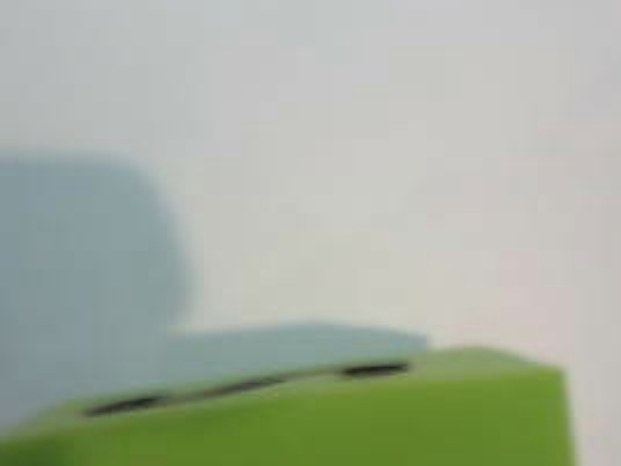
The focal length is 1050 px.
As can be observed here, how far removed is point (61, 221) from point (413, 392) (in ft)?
0.265

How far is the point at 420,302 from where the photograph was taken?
0.495 feet

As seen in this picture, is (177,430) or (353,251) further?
(353,251)

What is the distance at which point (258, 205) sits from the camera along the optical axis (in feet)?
0.494

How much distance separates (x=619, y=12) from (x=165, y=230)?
7.5cm

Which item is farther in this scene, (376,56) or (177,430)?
(376,56)

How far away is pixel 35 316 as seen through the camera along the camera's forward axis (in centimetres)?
14.8

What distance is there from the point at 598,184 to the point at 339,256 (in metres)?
0.040

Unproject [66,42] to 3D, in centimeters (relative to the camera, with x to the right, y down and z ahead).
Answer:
(-3.4, -2.7, 15.1)

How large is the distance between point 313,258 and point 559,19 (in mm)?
52

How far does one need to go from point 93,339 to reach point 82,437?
68 millimetres

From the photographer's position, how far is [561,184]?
0.153 metres

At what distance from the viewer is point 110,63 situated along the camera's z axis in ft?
0.495

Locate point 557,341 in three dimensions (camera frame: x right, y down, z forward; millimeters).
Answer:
(36, 16, 152)

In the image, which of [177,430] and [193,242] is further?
[193,242]

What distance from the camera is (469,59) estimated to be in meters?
0.154

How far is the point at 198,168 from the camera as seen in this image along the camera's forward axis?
0.151 metres

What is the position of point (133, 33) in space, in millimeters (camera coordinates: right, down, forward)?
(-25, -28, 152)

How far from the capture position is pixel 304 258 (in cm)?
15.0

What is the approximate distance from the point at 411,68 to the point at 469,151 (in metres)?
0.015

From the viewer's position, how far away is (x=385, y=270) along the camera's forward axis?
0.495ft
